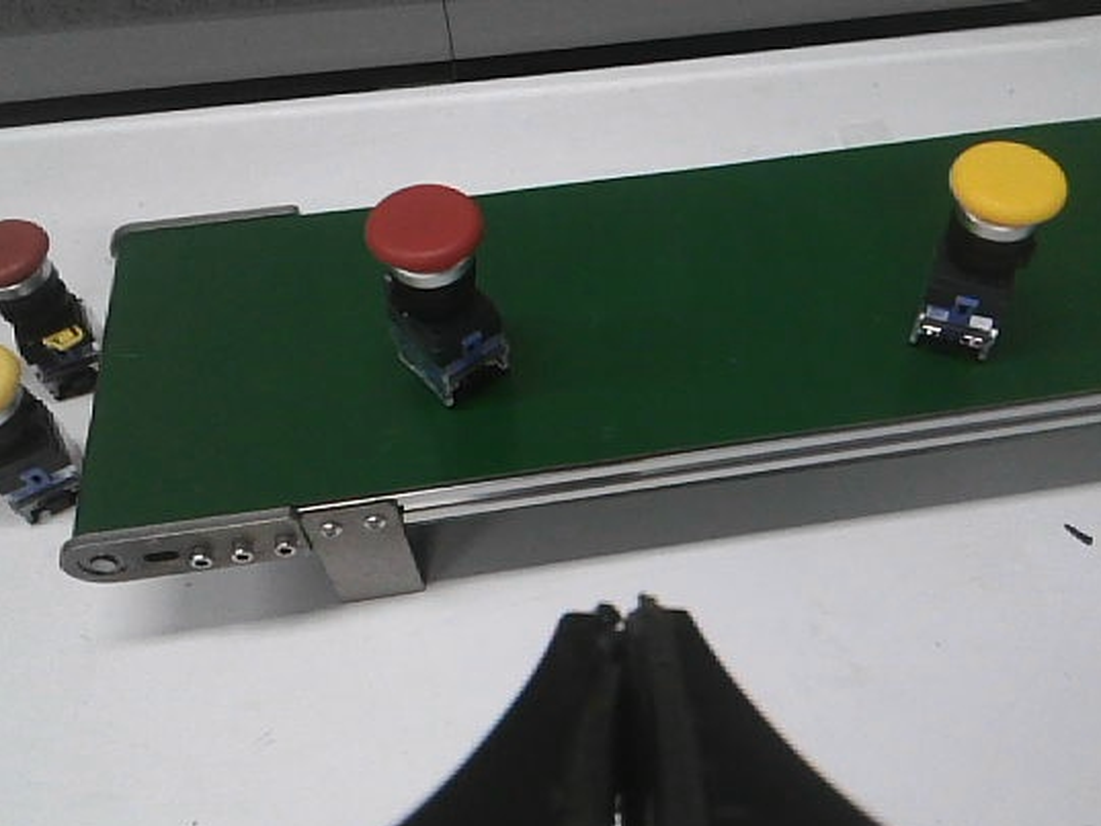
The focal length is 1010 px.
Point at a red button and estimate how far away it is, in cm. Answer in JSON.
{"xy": [427, 226], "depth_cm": 33.6}
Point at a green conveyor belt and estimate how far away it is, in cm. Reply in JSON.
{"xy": [718, 306], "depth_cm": 41.3}
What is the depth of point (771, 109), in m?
0.598
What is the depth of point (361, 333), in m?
0.404
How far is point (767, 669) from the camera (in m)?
0.402
